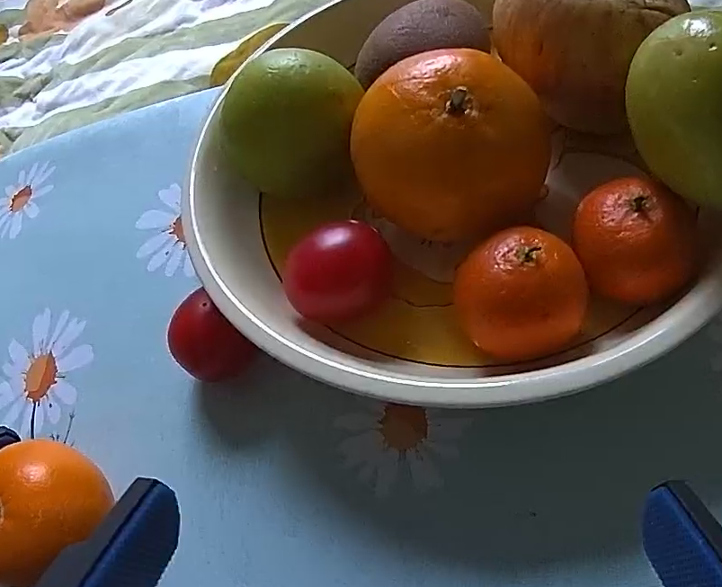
**the spot at pixel x=125, y=395 vs the spot at pixel x=333, y=428, which is further away**
spot at pixel x=125, y=395

**Checking: how far is the spot at pixel x=436, y=289 from my camera right now (cm)? Number only.**
17.3

**The bowl at x=226, y=292 is how far from the camera (cm)? Number only.**
15.6

**How far off is the spot at pixel x=3, y=506 from whoever took this picture (cm)? Number only.**
13.4

**Could you figure out which of the spot at pixel x=446, y=251 and the spot at pixel x=166, y=530 is farther away?**
spot at pixel x=446, y=251

**The spot at pixel x=279, y=52 is less than 10 centimeters from camera, true?**
No

